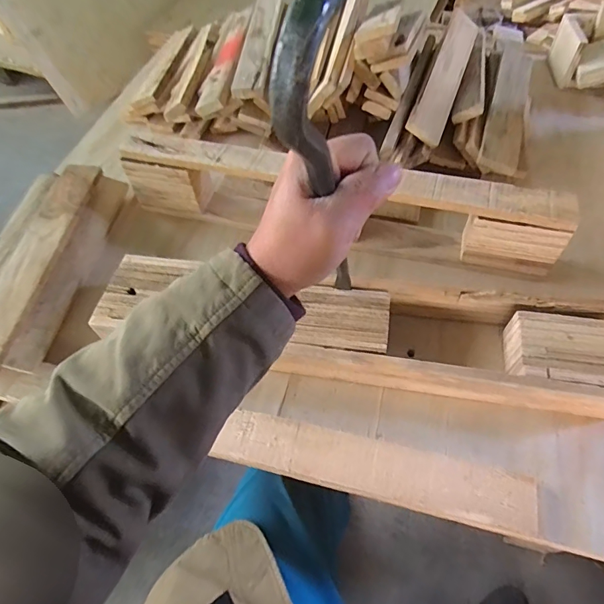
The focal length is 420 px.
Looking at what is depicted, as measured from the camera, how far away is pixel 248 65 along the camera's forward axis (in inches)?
27.43

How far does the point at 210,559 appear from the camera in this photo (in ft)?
1.676

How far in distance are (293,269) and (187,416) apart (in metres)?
0.123

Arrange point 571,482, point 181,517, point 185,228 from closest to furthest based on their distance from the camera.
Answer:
point 571,482 < point 185,228 < point 181,517

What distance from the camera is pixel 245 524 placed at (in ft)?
1.733

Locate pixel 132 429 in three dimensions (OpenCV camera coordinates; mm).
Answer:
(-107, 81, 266)

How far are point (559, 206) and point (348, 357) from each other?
0.327 m

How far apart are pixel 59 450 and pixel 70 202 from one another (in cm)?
52.7

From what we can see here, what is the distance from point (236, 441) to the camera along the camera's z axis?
19.25 inches

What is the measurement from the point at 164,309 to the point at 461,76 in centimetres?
72.6

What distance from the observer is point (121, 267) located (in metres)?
0.594

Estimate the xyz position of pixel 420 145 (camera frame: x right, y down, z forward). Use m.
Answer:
(0.191, -0.254, 0.679)

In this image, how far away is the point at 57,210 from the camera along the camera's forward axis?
0.662 metres

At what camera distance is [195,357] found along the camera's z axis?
0.909 ft

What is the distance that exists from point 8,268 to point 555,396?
73.8cm

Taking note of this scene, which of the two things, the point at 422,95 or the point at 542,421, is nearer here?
the point at 542,421

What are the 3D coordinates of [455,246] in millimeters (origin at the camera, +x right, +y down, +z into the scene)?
(231, -83, 632)

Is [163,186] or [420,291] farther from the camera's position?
[163,186]

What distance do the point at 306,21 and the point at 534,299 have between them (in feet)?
1.575

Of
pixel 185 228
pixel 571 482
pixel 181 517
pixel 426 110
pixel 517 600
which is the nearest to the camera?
pixel 571 482

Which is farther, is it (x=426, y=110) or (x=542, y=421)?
(x=426, y=110)

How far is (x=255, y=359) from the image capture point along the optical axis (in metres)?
0.306

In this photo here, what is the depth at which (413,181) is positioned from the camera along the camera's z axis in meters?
0.566
